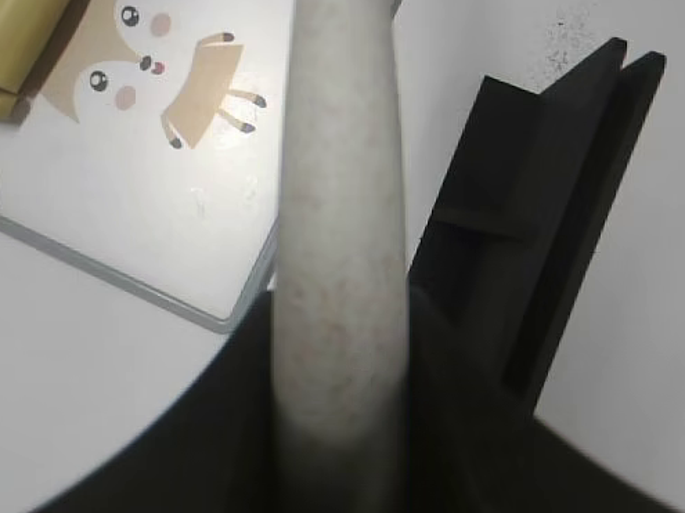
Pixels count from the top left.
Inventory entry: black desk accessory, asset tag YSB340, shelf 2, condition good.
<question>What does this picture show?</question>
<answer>A pale, blurry rod-like object runs down the middle of the view, with a board bearing a cartoon animal on the left and a black angular object on the right, all over a light surface.</answer>
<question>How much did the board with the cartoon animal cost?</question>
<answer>The photo can't tell.</answer>
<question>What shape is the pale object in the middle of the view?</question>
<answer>Long and rounded, like a rod.</answer>
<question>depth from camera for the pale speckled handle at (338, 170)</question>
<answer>9.1 centimetres.</answer>
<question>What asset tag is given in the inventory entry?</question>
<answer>The asset tag is YSB340.</answer>
